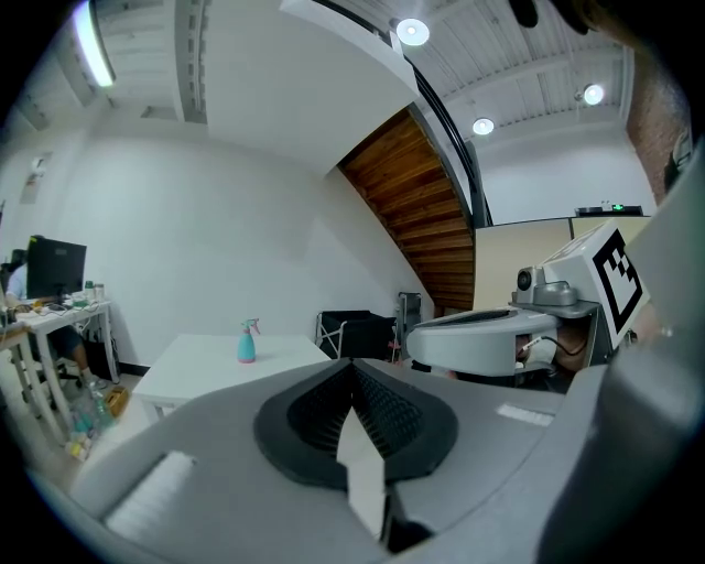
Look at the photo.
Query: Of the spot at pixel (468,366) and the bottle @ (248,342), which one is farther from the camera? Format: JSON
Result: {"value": "bottle @ (248,342)"}
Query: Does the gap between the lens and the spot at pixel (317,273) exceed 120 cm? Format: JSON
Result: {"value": true}
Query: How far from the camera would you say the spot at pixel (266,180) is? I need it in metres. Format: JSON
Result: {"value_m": 1.518}
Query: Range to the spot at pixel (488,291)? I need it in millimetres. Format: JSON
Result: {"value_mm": 1304}
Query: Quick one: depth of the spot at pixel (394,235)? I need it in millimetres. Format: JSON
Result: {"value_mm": 2641}
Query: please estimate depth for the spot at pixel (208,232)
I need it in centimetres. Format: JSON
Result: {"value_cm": 123.8}
